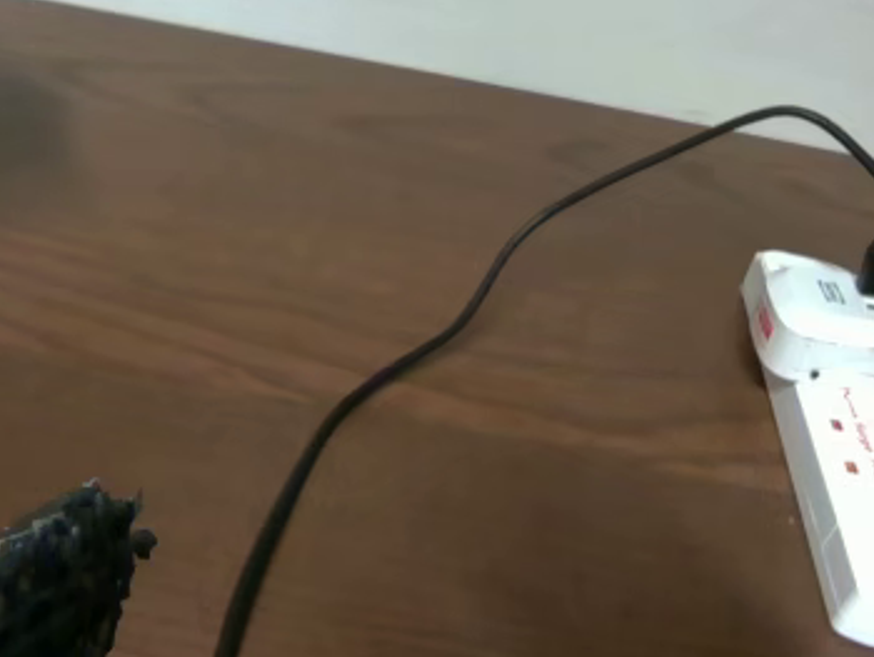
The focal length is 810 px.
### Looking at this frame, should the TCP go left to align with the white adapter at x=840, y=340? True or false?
false

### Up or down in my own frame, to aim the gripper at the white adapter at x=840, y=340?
down

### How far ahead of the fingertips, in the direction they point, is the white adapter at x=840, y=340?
21.4cm

